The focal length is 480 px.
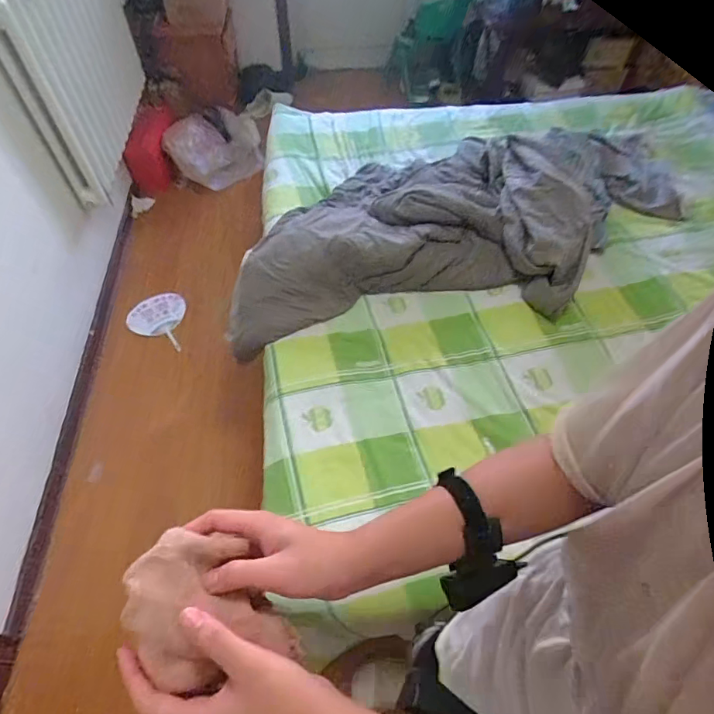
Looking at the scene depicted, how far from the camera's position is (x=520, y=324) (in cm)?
135.4

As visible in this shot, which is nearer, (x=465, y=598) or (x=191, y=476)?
(x=465, y=598)

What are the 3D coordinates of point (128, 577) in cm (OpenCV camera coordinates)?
(-18.0, 17.4, 37.8)

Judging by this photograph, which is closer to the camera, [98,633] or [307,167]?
[98,633]

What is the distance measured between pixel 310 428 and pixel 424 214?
744 millimetres

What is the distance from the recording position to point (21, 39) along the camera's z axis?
130.4 centimetres

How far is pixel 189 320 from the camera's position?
2.089 m

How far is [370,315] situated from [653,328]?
2.512 feet

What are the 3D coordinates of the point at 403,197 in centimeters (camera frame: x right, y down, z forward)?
(14.8, -50.2, 151.2)

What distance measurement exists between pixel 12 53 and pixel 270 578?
162.4cm

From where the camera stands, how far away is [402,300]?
4.613 feet

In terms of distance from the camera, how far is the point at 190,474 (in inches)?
71.66

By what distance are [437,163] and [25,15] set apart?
123.4cm

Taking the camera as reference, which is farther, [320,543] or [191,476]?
[191,476]

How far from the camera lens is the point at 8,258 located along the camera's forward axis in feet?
5.099

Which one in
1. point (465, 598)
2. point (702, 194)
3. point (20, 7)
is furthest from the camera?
point (702, 194)

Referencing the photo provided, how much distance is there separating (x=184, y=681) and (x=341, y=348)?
0.987 m

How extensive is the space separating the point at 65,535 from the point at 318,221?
1220 mm

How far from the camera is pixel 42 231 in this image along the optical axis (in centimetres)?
165.2

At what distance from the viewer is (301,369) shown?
1232 millimetres

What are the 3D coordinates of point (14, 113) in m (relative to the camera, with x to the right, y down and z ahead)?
(-1.040, -0.739, 1.454)

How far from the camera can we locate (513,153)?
5.035 ft

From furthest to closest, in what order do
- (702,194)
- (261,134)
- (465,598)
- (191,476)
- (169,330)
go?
(261,134)
(169,330)
(191,476)
(702,194)
(465,598)
